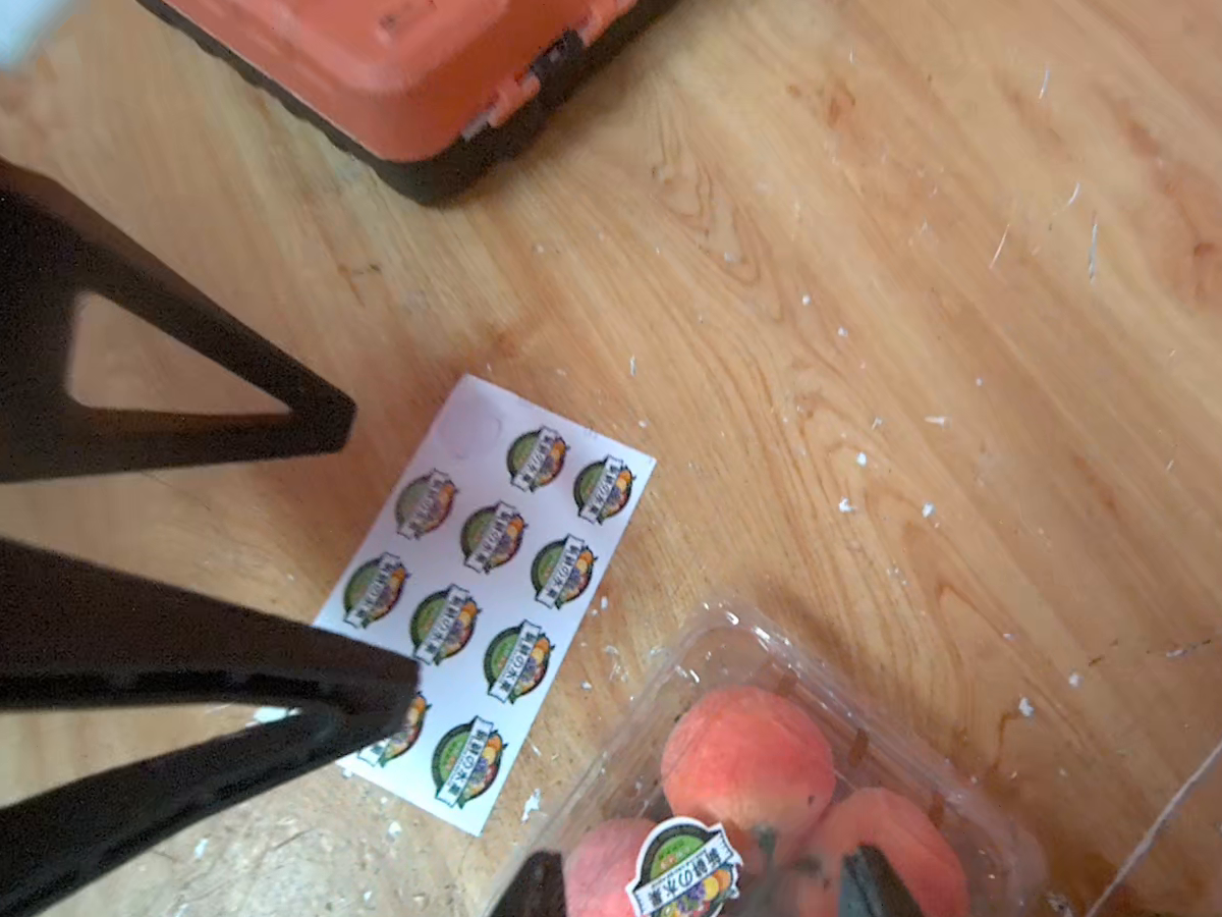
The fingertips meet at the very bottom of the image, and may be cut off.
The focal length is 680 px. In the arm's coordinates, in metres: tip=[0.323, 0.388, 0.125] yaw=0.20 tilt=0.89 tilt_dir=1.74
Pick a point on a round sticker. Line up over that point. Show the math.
Round sticker: pixel (686, 874)
Going straight down, the gripper lands at: (700, 865)
Offset right in the image ≈ -0.002 m
Offset up in the image ≈ -0.002 m
Image right, in the arm's axes = (cos(yaw), sin(yaw)) = (cos(0.20), sin(0.20)) = (0.980, 0.199)
Image up, in the arm's axes = (-sin(yaw), cos(yaw)) = (-0.199, 0.980)
Move = offset right · image right + offset up · image up = -0.002 · (0.980, 0.199) + (-0.002) · (-0.199, 0.980) = (-0.002, -0.002) m
Target = tip + move = (0.323, 0.388) + (-0.002, -0.002) = (0.321, 0.386) m
Length of the move = √((-0.002)² + (-0.002)²) = 0.003 m
Lined up to begin with (within 0.02 m)? 0.003 < 0.02, so yes
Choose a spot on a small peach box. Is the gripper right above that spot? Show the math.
Small peach box: pixel (765, 779)
Going straight down, the gripper lands at: (700, 865)
Offset right in the image ≈ 0.016 m
Offset up in the image ≈ 0.017 m
Image right, in the arm's axes = (cos(yaw), sin(yaw)) = (cos(0.20), sin(0.20)) = (0.980, 0.199)
Image up, in the arm's axes = (-sin(yaw), cos(yaw)) = (-0.199, 0.980)
Move = offset right · image right + offset up · image up = 0.016 · (0.980, 0.199) + 0.017 · (-0.199, 0.980) = (0.012, 0.020) m
Target = tip + move = (0.323, 0.388) + (0.012, 0.020) = (0.335, 0.408) m
Length of the move = √(0.012² + 0.020²) = 0.023 m
Lined up (within 0.02 m)? 0.023 ≥ 0.02, so no
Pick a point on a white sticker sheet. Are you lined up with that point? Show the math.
White sticker sheet: pixel (490, 589)
Going straight down, the gripper lands at: (700, 865)
Offset right in the image ≈ -0.067 m
Offset up in the image ≈ 0.073 m
Image right, in the arm's axes = (cos(yaw), sin(yaw)) = (cos(0.20), sin(0.20)) = (0.980, 0.199)
Image up, in the arm's axes = (-sin(yaw), cos(yaw)) = (-0.199, 0.980)
Move = offset right · image right + offset up · image up = -0.067 · (0.980, 0.199) + 0.073 · (-0.199, 0.980) = (-0.080, 0.058) m
Target = tip + move = (0.323, 0.388) + (-0.080, 0.058) = (0.243, 0.446) m
Length of the move = √((-0.080)² + 0.058²) = 0.099 m
Lined up (within 0.02 m)? 0.099 ≥ 0.02, so no
